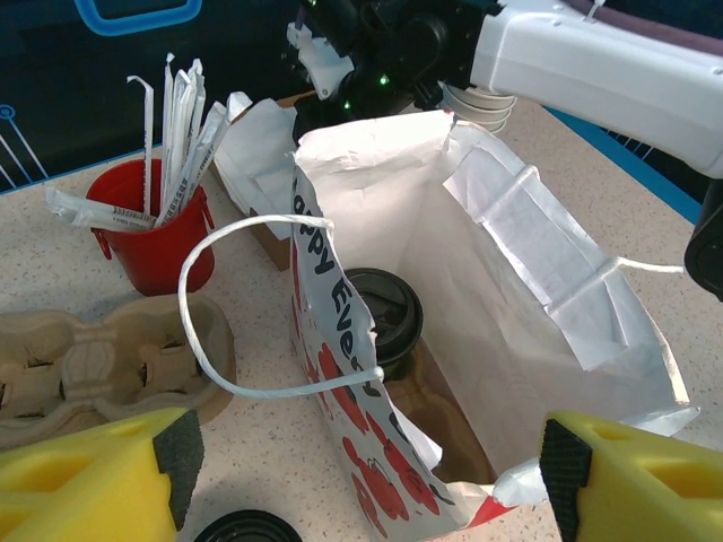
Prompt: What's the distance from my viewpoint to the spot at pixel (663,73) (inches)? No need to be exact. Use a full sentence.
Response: The estimated depth of the spot at pixel (663,73) from the camera is 10 in.

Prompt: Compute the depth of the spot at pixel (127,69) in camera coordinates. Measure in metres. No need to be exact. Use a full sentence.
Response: The spot at pixel (127,69) appears at a camera distance of 0.52 m.

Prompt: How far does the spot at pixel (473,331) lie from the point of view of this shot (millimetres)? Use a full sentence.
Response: The distance between the lens and the spot at pixel (473,331) is 339 mm.

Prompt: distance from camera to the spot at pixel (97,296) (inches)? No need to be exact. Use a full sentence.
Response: The spot at pixel (97,296) appears at a camera distance of 18 in.

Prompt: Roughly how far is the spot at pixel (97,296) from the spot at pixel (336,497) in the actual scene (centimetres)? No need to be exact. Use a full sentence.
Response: The 3D distance between the spot at pixel (97,296) and the spot at pixel (336,497) comes to 32 cm.

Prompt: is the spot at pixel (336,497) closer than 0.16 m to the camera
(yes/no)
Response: No.

